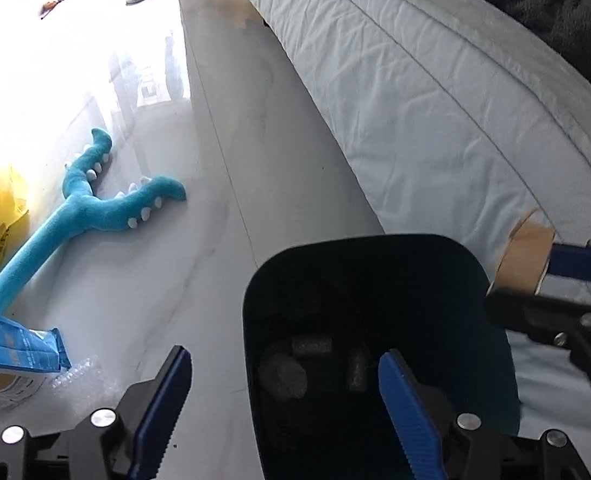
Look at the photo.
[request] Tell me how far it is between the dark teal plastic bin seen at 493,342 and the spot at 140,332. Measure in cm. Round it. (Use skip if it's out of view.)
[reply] 47cm
